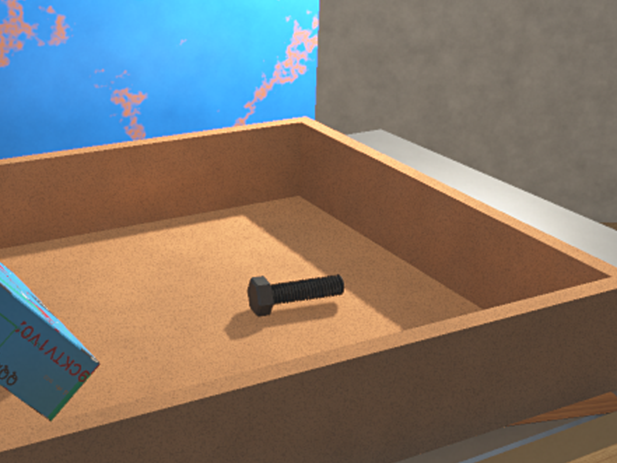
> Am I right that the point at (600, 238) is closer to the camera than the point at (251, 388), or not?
No
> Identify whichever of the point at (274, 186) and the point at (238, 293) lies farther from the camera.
point at (274, 186)
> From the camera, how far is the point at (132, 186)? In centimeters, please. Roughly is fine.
85
